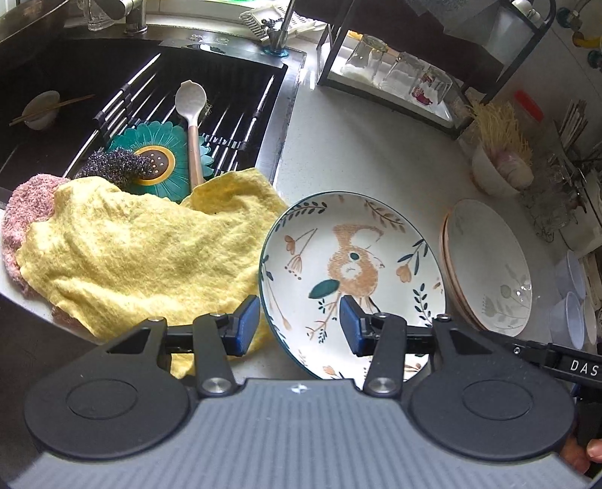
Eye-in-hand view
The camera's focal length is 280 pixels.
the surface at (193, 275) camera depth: 0.218 m
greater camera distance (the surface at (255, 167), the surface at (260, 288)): The surface at (255, 167)
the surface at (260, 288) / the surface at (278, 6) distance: 0.549 m
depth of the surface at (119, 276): 0.184 m
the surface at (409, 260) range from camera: 0.280 m
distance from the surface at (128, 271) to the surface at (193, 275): 0.055 m
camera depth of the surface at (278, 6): 0.429 m
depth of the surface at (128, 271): 0.189 m
